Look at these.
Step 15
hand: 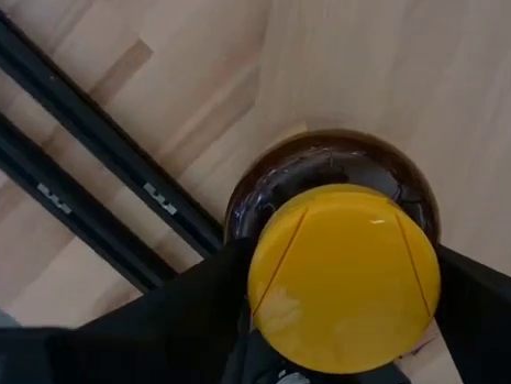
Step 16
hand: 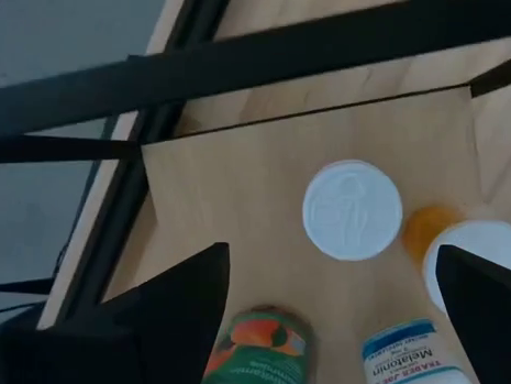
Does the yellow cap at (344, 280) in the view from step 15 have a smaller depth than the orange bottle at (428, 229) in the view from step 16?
yep

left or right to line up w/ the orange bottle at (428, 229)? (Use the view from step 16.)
right

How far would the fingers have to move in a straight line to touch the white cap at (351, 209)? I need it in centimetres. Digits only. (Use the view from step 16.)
3.2

